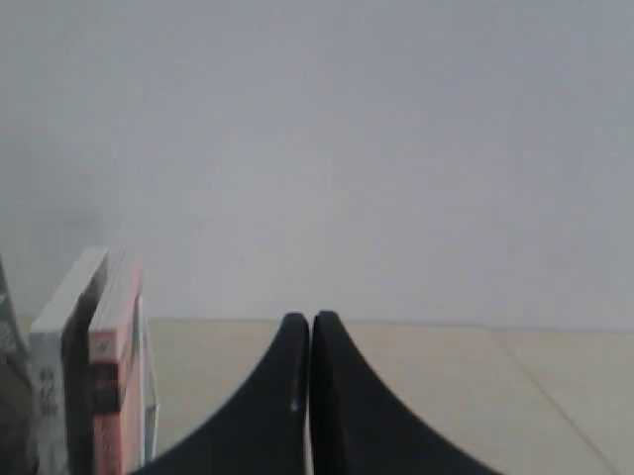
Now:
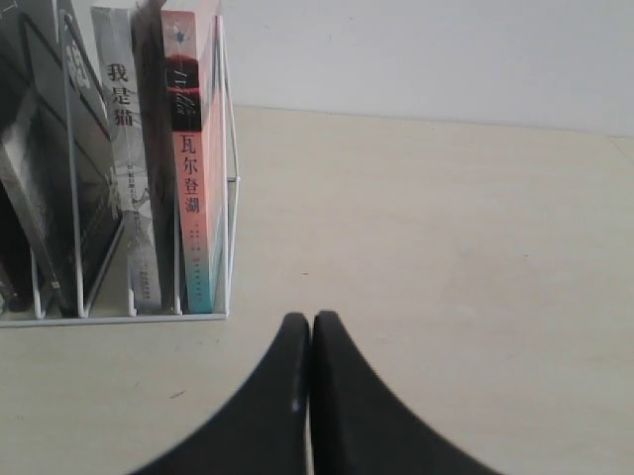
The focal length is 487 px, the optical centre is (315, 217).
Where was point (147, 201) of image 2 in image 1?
[66, 472]
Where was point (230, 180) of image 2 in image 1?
[149, 410]
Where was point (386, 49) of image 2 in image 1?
[293, 262]
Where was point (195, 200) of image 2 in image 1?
[113, 471]
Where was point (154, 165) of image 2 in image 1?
[74, 441]
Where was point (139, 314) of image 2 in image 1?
out of view
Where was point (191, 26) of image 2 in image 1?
[113, 339]
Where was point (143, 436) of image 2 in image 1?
out of view
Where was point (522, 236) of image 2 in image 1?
hidden
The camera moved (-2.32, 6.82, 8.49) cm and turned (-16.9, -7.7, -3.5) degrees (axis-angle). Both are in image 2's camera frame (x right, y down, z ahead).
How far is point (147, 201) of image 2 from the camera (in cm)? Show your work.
Same point in image 1: (66, 472)
Lens distortion: small
Without the rotation = (66, 472) rotated by (16.9, 7.7, 3.5) degrees = (154, 290)
Shift in y = 290 - 201 = 89 px
Pixels from centre = 290 - 217 = 73 px
Depth = (focal length * move down - pixels from centre * move ahead) / shift = (487 * 6.82 - 73 * 8.49) / 89 = (3321.34 - 619.77) / 89 = 2701.57 / 89 = 30.4 cm
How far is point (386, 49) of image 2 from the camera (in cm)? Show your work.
Same point in image 1: (293, 262)
Lens distortion: small
Without the rotation = (293, 262) rotated by (16.9, 7.7, 3.5) degrees = (361, 117)
Shift in y = 117 - 49 = 68 px
Pixels from centre = 117 - 217 = -100 px
Depth = (focal length * move down - pixels from centre * move ahead) / shift = (487 * 6.82 - (-100) * 8.49) / 68 = (3321.34 - (-849)) / 68 = 4170.34 / 68 = 61.3 cm
